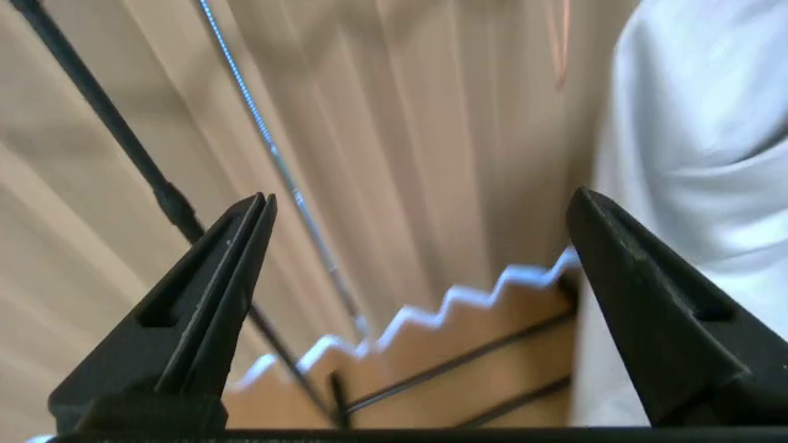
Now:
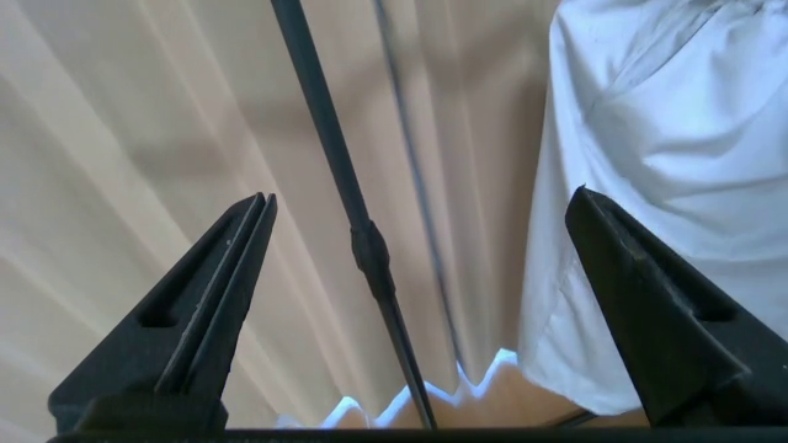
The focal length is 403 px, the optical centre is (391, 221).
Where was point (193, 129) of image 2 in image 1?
[57, 115]
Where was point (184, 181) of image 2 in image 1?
[59, 161]
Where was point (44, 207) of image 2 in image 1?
out of view
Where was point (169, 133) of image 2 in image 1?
[35, 119]
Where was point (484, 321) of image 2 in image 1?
[374, 281]
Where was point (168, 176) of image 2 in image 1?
[43, 157]
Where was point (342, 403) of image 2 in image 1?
[259, 361]
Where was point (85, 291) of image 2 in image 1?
out of view
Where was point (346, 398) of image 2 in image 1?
[261, 356]
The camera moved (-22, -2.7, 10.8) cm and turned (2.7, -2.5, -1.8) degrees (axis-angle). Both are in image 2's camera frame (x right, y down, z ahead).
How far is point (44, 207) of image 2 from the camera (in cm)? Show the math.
Match in image 1: out of view, so can't triangulate
Depth: about 55.6 cm
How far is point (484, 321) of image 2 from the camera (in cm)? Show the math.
Match in image 1: (374, 281)
Lens distortion: small
Corrected for the turn = (374, 281) rotated by (-2.7, 2.5, 1.8) degrees = (389, 300)
Parallax in x = 389 - 484 = -95 px
Pixels from centre = 389 - 391 = -2 px
Depth = (focal length * move right - pixels from centre * move ahead) / parallax = (403 * (-22) - (-2) * 10.8) / (-95) = (-8866 - (-21.6)) / (-95) = -8844.4 / (-95) = 93.1 cm
